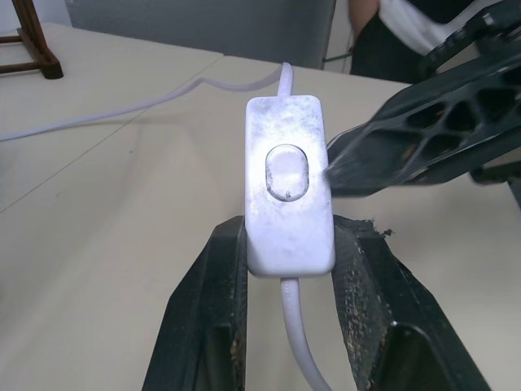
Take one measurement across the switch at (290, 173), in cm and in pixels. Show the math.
Real size ≈ 1.2 cm
Opposite edges: (265, 173), (308, 173)
Size in pixels = 308 − 265 = 43 px
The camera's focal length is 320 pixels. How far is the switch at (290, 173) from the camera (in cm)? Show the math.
Depth = focal length × real size ÷ size in pixels = 320 × 1.2 ÷ 43 = 8.9 cm
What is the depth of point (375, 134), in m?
0.09
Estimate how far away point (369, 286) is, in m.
0.07
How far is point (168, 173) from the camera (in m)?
0.29
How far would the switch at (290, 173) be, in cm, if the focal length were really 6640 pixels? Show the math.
Depth = focal length × real size ÷ size in pixels = 6640 × 1.2 ÷ 43 = 185.3 cm
